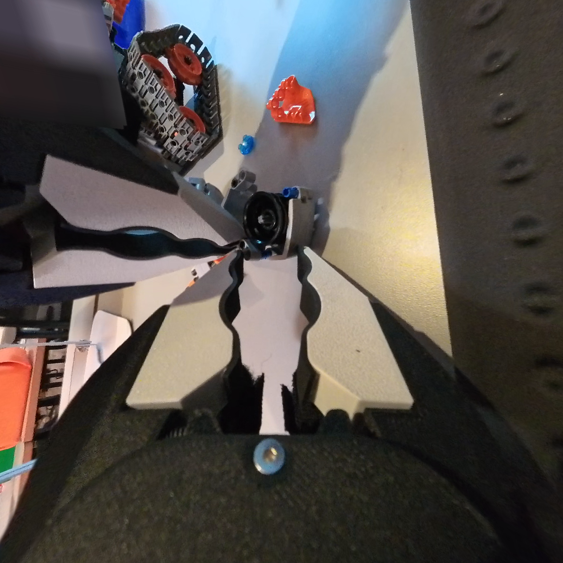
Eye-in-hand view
Measured from the camera, the black wheel at <265, 218> is 147 millimetres away.
The camera's distance to the blue stud at <246, 144> comes out to 207 millimetres.
The depth at the surface at <559, 165> is 83 millimetres.
Of the surface at <413, 283> and the small grey assembly at <300, 223>, the one with the larger depth is the small grey assembly at <300, 223>.
